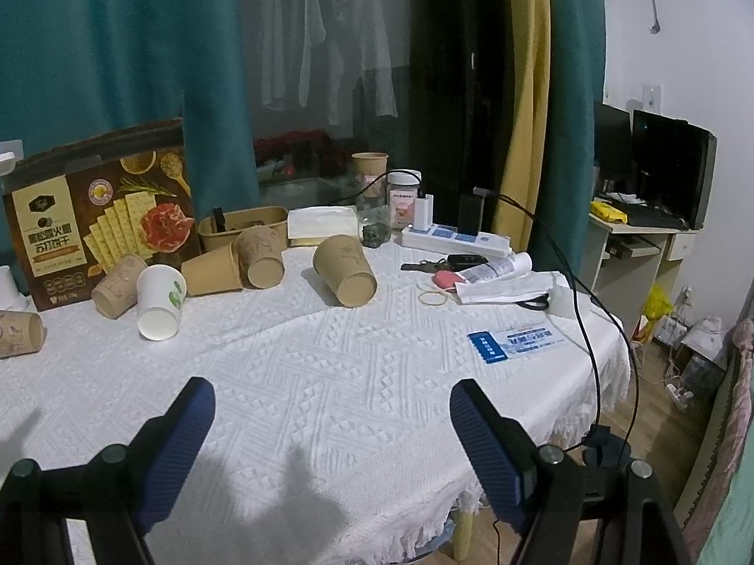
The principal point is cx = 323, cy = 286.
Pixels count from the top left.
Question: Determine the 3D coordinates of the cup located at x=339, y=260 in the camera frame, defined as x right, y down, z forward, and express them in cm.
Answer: [1.1, -3.2, 45.0]

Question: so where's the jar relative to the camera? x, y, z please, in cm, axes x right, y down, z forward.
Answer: [13.7, -19.6, 64.0]

